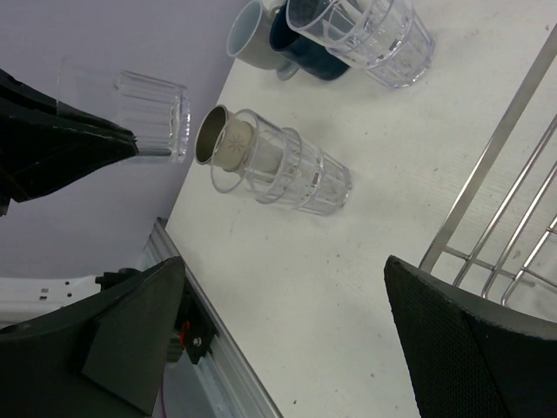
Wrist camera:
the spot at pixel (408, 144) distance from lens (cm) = 34
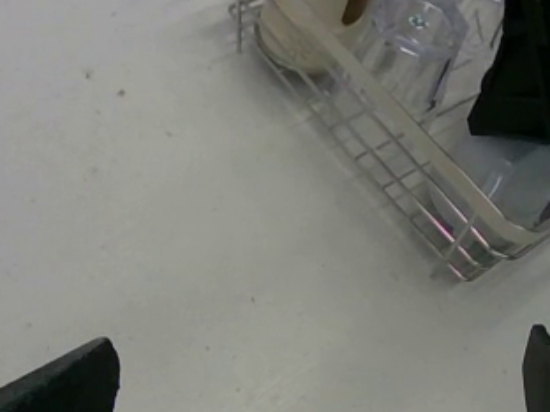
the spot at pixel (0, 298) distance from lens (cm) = 41
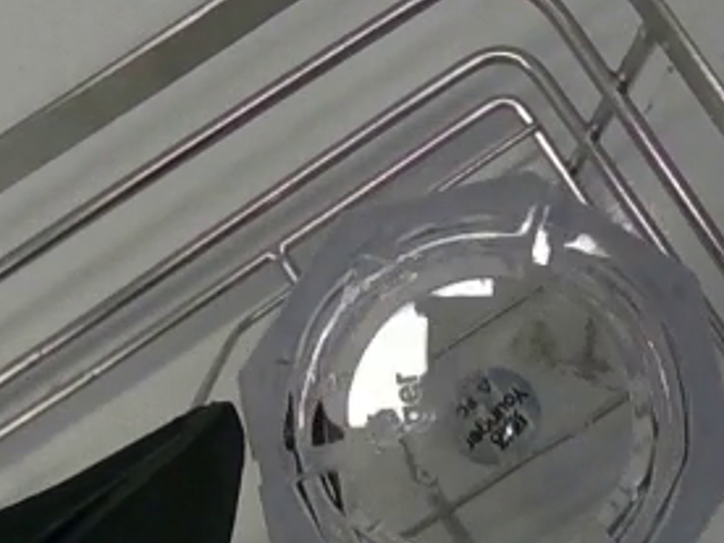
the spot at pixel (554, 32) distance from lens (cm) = 25
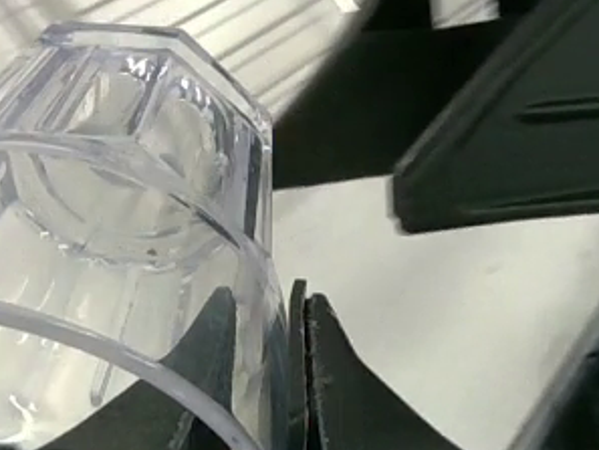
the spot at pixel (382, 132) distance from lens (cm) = 27
